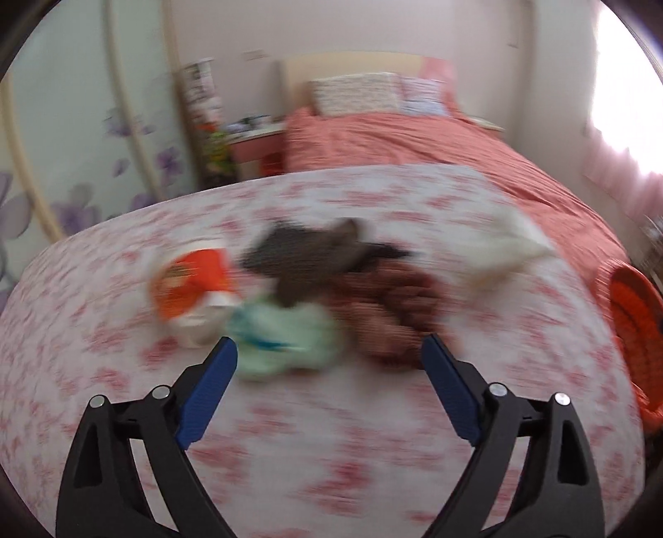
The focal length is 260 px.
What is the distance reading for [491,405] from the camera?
6.1cm

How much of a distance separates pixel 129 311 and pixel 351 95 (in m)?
1.973

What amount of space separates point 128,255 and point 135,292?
0.314 ft

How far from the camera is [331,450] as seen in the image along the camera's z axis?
127 mm

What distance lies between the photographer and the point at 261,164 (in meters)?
1.720

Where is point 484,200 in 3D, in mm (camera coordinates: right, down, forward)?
(221, -101, 308)

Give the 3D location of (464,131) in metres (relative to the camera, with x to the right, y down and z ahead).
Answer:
(0.936, -0.967, 1.412)

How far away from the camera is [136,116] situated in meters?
0.982

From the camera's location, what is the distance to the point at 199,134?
172.9 centimetres

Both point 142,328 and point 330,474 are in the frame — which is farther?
point 142,328

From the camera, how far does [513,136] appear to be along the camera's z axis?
215.4cm

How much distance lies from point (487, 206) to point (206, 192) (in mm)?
436

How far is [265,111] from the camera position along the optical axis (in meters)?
1.810

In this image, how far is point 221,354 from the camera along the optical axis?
0.095m

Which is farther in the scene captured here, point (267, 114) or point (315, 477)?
point (267, 114)

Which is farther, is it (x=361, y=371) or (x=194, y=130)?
(x=194, y=130)

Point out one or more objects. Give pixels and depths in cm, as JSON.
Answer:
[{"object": "pink nightstand", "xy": [257, 153], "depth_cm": 171.9}, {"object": "brown packet", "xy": [394, 311], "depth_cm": 16.7}, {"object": "pink floral cloth", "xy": [290, 435], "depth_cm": 13.5}, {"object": "white tissue", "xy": [497, 248], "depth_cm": 17.8}]

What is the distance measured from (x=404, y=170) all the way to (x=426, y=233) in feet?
0.545
